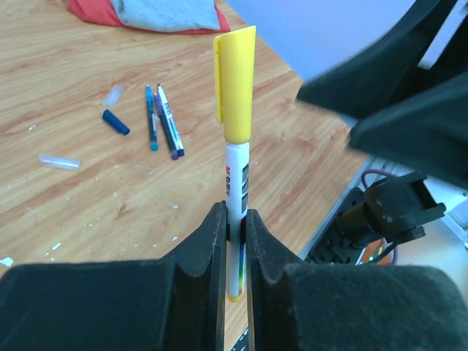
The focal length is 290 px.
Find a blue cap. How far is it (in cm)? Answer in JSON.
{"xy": [110, 117], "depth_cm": 38.2}
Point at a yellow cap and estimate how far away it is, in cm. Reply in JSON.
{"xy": [235, 47], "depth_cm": 9.4}
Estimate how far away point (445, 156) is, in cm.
13.0
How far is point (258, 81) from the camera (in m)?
0.585
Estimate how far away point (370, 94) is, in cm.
18.5
